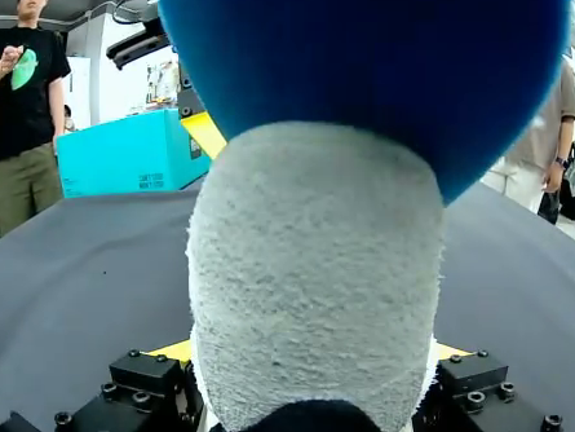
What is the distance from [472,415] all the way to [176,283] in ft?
0.671

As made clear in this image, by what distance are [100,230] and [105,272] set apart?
4.58 inches

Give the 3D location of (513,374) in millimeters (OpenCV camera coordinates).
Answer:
(129, 90, 96)

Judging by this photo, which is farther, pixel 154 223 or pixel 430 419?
pixel 154 223

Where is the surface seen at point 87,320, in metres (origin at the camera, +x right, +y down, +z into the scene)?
(-0.149, 0.072, 0.150)

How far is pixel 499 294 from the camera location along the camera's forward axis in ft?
0.549

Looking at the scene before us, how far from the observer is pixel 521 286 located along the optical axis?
17.1 centimetres

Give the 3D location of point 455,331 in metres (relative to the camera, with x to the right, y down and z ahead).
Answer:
(0.107, 0.073, 0.139)

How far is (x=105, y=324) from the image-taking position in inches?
5.85

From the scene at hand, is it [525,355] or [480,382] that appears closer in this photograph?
[480,382]

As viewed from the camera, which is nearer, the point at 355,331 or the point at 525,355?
the point at 355,331

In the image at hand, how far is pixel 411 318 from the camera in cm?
4.9

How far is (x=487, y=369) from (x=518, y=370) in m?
0.098

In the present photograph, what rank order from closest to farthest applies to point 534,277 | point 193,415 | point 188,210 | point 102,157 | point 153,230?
point 193,415
point 534,277
point 153,230
point 188,210
point 102,157

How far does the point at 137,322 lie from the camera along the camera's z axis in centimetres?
15.4

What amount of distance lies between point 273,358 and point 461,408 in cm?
5.3

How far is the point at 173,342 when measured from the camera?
0.141m

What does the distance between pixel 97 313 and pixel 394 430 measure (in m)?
0.201

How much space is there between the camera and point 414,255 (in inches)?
1.91

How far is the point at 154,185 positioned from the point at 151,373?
1.354 feet

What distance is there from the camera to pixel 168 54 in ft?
9.323

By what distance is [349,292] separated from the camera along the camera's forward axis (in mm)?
46

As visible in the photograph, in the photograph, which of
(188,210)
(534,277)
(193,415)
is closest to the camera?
(193,415)
